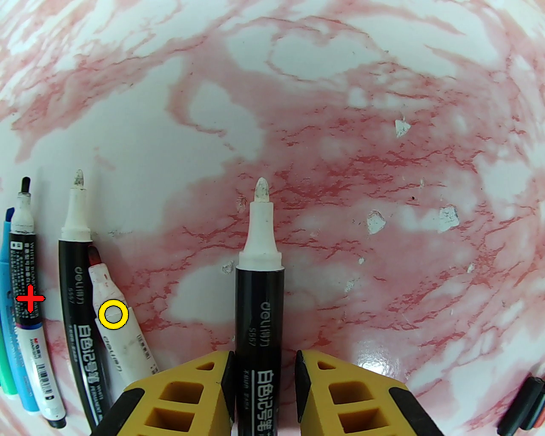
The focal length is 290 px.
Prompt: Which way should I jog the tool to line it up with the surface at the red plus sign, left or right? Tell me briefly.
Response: Left, I think.

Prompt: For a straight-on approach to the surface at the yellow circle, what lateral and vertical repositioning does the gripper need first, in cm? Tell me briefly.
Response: About 4.6 cm to the left and 1.6 cm up.

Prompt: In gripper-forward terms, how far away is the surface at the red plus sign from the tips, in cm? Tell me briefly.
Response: 0.7 cm more.

